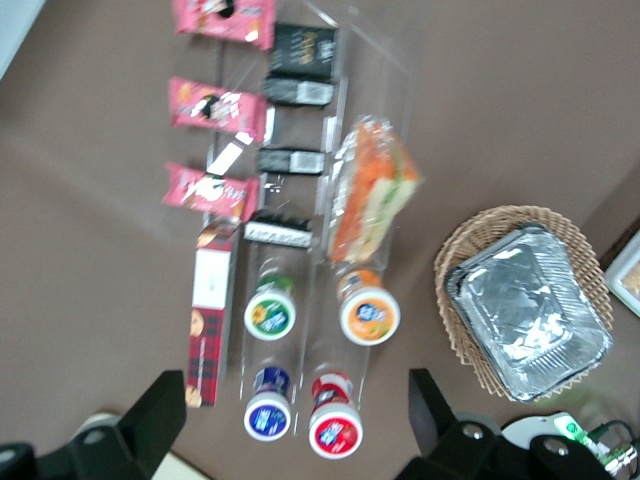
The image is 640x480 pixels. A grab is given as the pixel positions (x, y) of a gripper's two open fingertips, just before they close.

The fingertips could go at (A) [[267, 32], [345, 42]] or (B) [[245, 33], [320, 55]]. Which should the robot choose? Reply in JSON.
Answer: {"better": "A", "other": "finger_hits_object"}

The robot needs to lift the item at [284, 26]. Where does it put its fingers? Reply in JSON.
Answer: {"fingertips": [[262, 64], [343, 72]]}

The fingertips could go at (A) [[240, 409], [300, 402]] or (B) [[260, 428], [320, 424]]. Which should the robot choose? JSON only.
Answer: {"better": "A", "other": "slips"}

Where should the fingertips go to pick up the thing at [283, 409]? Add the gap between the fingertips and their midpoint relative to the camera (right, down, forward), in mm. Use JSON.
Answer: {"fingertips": [[240, 399], [299, 409]], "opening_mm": 75, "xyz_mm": [-68, 206, 480]}

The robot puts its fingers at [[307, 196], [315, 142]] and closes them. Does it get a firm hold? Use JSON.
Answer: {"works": false, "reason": "blocked"}

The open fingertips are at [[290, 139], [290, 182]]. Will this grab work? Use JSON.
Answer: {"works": true}

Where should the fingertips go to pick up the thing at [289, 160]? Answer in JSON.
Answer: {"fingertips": [[294, 183], [296, 138]]}

